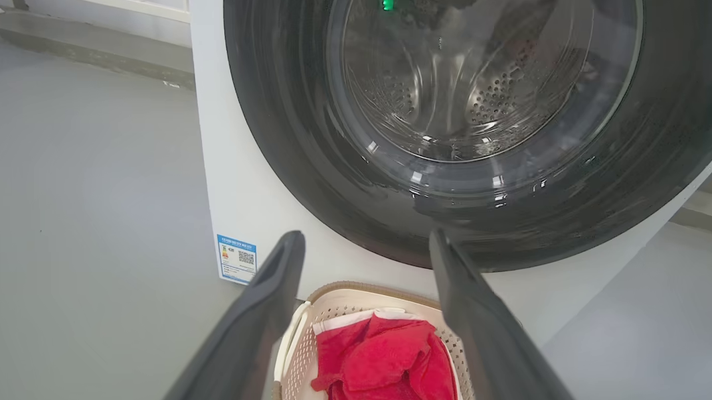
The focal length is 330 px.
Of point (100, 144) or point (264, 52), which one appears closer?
point (264, 52)

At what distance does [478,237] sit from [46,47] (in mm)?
1805

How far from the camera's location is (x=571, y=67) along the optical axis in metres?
0.318

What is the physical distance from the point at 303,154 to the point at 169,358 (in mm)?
413

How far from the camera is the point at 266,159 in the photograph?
1.321 feet

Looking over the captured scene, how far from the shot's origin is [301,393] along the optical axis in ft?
1.548

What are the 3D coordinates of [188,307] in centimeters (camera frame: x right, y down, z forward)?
(-30.6, 19.9, 59.1)

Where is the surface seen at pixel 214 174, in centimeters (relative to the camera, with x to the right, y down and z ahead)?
(-20.4, -3.7, 47.2)

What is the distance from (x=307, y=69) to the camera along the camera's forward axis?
1.140 feet

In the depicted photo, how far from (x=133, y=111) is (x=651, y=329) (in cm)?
166.3

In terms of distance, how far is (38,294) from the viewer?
559 mm

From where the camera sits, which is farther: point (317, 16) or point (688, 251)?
point (688, 251)

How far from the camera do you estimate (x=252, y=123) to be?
37.7 centimetres

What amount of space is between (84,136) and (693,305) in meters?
1.827

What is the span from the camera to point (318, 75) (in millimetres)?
356

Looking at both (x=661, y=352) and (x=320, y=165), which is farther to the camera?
(x=661, y=352)

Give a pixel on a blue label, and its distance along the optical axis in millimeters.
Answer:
(237, 259), 576 millimeters

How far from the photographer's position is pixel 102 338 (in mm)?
518
